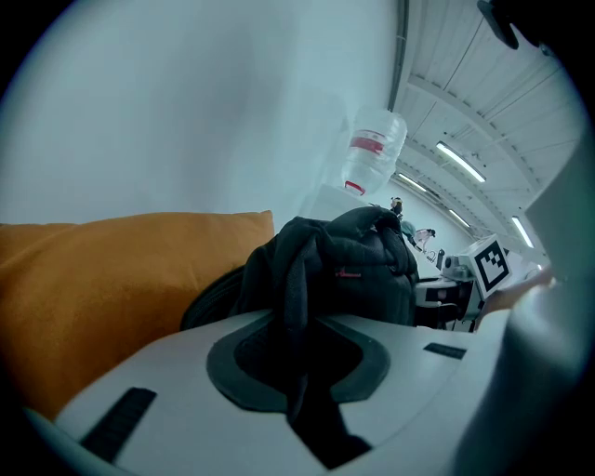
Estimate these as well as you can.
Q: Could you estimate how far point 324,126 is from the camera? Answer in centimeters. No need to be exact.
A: 51 cm
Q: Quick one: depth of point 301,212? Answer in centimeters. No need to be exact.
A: 80 cm
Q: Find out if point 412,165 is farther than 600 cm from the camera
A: nope
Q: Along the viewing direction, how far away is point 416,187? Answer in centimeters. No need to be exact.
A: 374 cm
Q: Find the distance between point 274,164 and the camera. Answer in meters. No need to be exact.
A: 0.41 m
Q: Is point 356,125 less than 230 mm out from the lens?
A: nope
